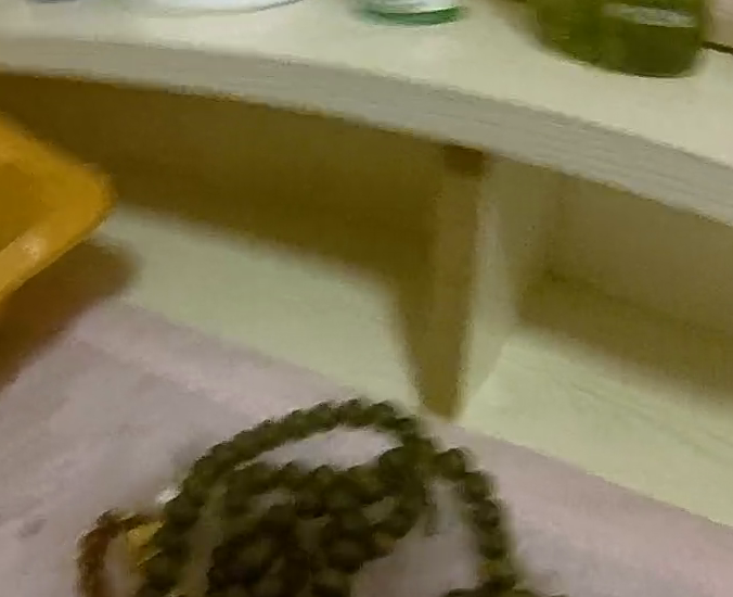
**Question:** Where in the image do you see a shelf, and how far from the camera (in centimeters)? (Use 'can't see it' if it's out of view.)
**Answer:** (474, 101), 15 centimetres

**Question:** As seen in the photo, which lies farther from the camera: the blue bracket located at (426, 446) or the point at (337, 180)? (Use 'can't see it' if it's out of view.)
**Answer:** can't see it

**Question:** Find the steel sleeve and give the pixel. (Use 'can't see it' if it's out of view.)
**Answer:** can't see it

